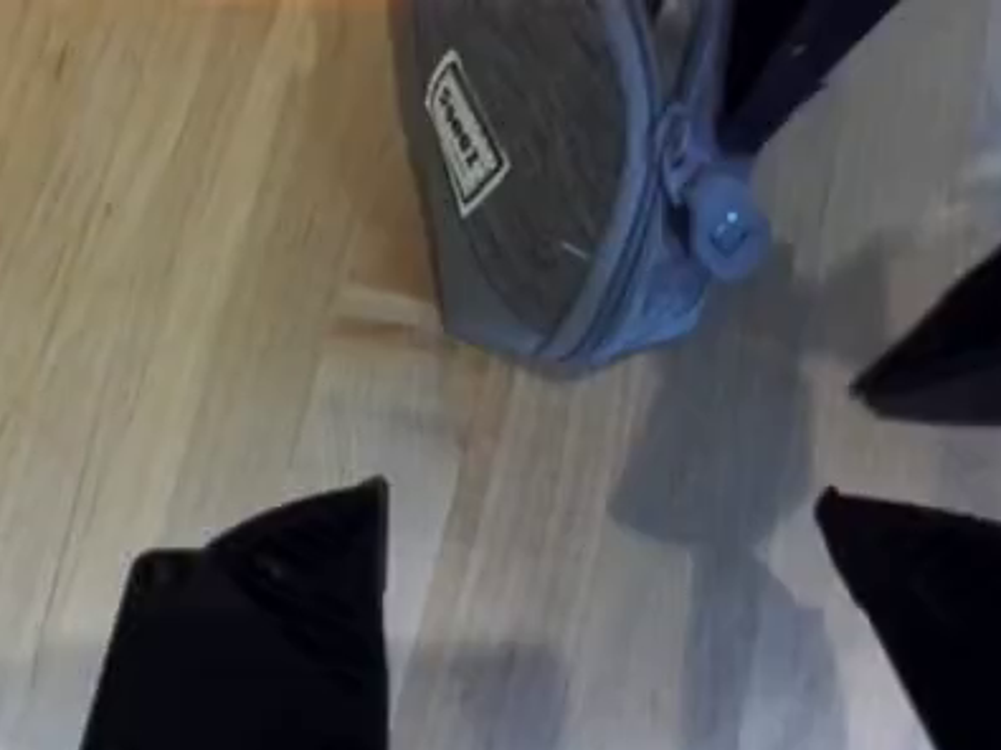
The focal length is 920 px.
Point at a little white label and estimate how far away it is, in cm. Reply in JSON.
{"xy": [472, 155], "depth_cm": 24.1}
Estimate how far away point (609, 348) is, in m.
0.242
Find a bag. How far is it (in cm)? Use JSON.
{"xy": [586, 148], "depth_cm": 21.2}
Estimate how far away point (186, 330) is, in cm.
26.3
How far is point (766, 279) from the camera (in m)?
0.288
